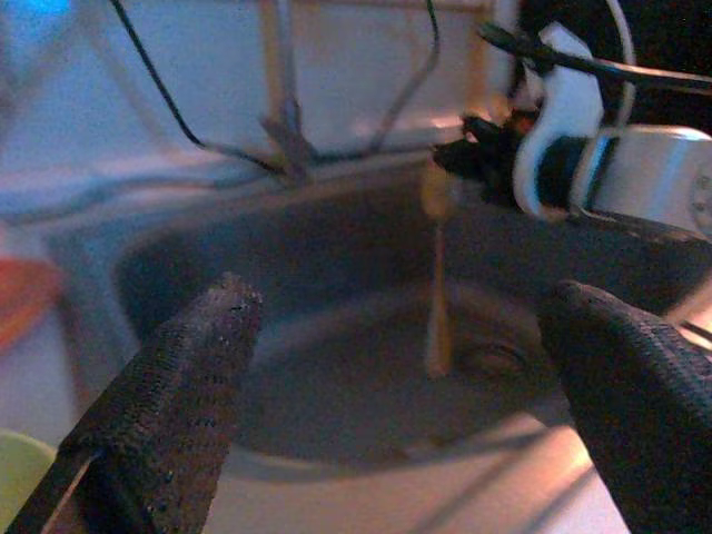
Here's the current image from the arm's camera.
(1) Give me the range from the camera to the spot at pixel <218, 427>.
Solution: Estimated at 3.0 inches.
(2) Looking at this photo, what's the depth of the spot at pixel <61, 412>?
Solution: 8.1 inches, roughly.
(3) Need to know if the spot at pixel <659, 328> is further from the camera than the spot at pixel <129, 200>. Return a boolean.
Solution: false
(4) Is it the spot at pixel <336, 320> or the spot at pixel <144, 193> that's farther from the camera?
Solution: The spot at pixel <336, 320> is further away.
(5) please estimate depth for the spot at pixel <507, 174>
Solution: Depth: 10.5 inches.
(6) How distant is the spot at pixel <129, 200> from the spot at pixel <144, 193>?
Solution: Around 0.8 inches, point to point.
